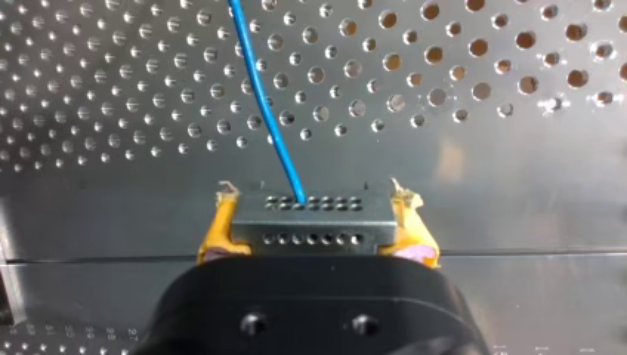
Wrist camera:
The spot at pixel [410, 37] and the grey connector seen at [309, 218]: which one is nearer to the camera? the grey connector seen at [309, 218]
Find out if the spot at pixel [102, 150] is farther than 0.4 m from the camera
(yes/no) no
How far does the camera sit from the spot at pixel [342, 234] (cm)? 11.1 cm
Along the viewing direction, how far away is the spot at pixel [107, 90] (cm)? 28.4 cm
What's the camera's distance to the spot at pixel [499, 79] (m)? 0.225 m
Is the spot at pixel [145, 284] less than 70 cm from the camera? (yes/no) yes
